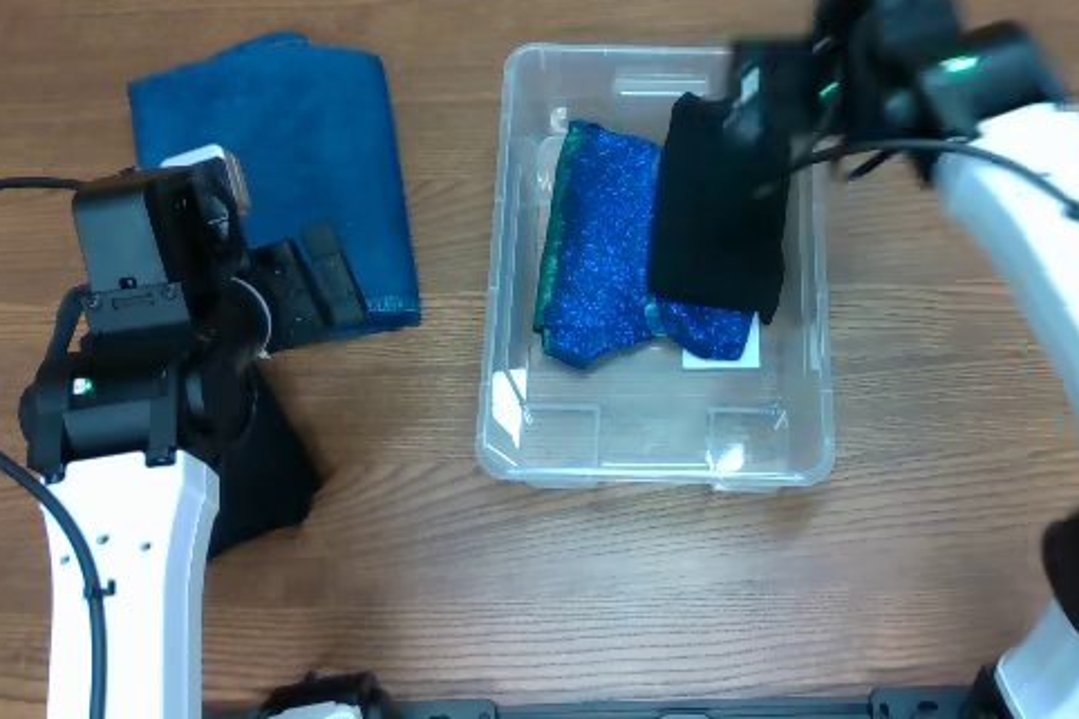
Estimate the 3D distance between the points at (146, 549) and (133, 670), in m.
0.049
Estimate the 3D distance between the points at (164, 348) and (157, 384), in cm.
1.9
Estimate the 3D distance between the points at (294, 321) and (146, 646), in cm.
26.0
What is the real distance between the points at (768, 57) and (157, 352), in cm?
41.8
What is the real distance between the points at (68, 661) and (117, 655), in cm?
2.1
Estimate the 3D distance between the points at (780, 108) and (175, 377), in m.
0.413
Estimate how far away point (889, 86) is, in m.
0.530
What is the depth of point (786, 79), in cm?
68.2
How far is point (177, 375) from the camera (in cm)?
46.3
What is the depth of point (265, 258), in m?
0.629
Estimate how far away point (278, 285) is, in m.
0.634
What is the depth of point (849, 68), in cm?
62.2
